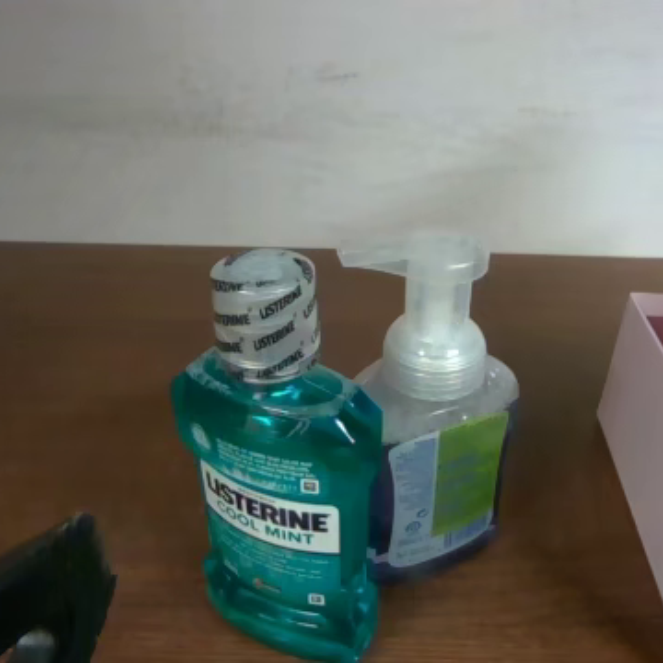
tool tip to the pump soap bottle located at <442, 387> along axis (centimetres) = 13
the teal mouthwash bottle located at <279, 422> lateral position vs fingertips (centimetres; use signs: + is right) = -4
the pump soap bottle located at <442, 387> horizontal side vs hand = right
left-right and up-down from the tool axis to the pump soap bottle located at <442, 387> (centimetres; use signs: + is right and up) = 2, -5
